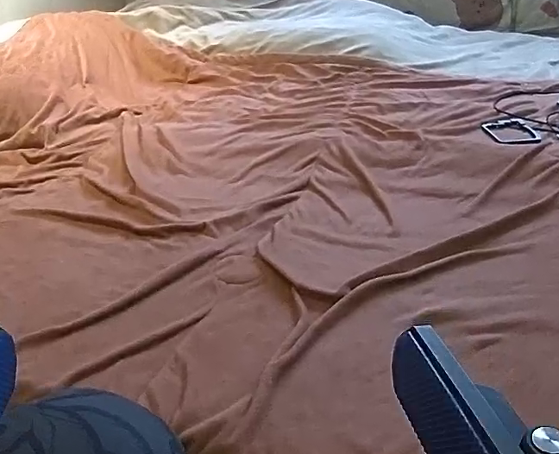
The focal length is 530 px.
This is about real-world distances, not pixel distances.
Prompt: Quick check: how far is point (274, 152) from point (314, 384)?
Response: About 0.363 metres apart.

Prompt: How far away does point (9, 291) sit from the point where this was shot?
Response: Around 0.437 metres.

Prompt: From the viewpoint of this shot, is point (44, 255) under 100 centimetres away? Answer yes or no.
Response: Yes.

